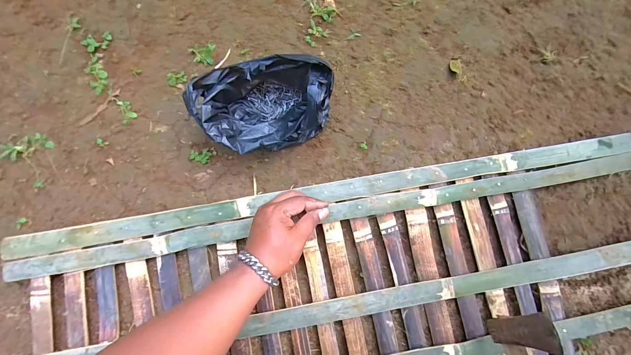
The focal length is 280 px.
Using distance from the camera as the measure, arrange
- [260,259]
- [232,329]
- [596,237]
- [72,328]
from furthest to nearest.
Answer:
[596,237] → [72,328] → [260,259] → [232,329]

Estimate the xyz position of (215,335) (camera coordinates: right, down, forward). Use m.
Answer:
(-0.098, 0.155, 0.278)

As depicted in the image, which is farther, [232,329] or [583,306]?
[583,306]

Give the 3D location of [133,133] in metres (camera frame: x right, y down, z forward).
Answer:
(-0.314, -0.076, 0.488)

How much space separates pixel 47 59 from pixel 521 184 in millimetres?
855

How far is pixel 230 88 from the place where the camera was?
1.422 feet

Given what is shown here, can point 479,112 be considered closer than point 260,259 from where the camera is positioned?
No

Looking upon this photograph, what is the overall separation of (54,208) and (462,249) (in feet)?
2.246

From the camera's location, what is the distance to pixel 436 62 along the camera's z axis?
0.525 metres

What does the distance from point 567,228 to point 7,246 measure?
91.3cm

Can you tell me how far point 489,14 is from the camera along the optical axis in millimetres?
544

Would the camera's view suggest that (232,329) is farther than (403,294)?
No

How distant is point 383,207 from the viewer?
0.455 meters

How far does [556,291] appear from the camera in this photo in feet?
1.467

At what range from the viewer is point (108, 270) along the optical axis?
17.59 inches

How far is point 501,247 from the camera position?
467mm

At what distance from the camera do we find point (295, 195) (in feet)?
1.294

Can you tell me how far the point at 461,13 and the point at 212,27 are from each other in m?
0.473

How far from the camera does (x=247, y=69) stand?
414 millimetres

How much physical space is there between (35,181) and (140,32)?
0.316 m

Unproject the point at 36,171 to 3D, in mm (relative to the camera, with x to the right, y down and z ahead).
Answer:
(-476, -11, 482)

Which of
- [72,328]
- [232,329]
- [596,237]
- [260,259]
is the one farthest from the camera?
[596,237]

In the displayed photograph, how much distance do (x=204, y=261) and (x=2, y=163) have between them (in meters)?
0.392
